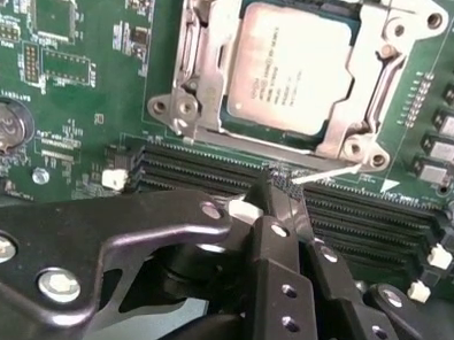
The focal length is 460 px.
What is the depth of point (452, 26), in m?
0.16
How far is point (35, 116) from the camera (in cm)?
19.9
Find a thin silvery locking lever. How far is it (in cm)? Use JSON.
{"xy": [332, 171], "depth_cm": 19.4}
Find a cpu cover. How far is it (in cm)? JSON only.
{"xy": [201, 61], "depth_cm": 17.1}
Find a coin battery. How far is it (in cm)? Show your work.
Position in the image: (4, 124)
Endpoints: (4, 98), (4, 153)
Span in pixels = 153 - 98 = 55 px
True span ≈ 2.5 cm
Distance = focal length × true span / span in pixels = 460 × 2.5 / 55 = 20.9 cm
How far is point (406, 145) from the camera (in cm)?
18.7
